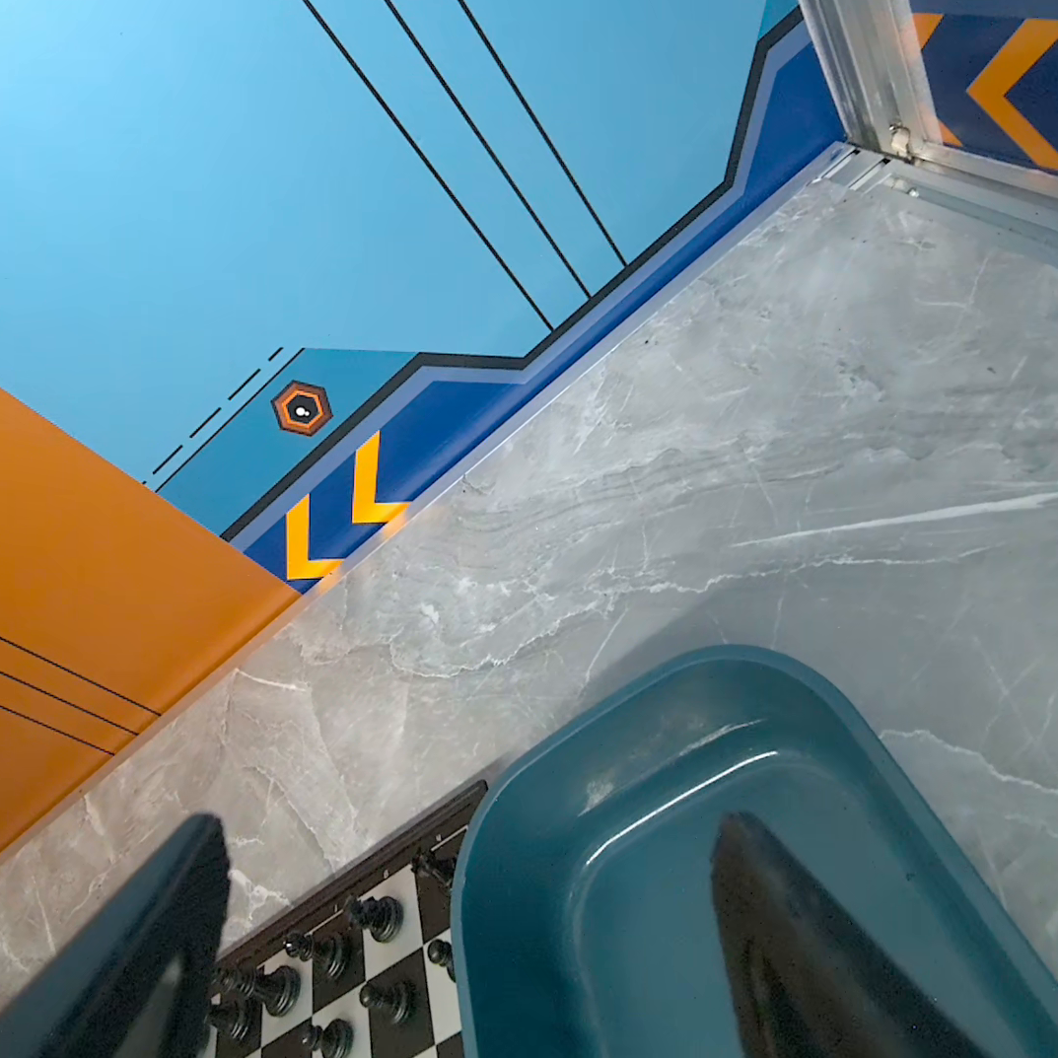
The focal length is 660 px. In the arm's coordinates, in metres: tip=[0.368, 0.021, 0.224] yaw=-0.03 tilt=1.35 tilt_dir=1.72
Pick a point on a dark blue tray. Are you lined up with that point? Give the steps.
Dark blue tray: at (590, 960)
Spot straight below the gripper: (880, 1053)
Error right in the image ≈ -0.096 m
Error up in the image ≈ 0.035 m
Image right, in the arm's axes = (cos(yaw), sin(yaw)) = (cos(-0.03), sin(-0.03)) = (1.000, -0.030)
Image up, in the arm's axes = (-sin(yaw), cos(yaw)) = (0.030, 1.000)
Move = error right × image right + error up × image up = -0.096 × (1.000, -0.030) + 0.035 × (0.030, 1.000) = (-0.095, 0.038) m
New position = tip + move = (0.368, 0.021) + (-0.095, 0.038) = (0.273, 0.059) m
Distance to move = √((-0.095)² + 0.038²) = 0.102 m
Lined up (within 0.02 m)? 0.102 ≥ 0.02, so no
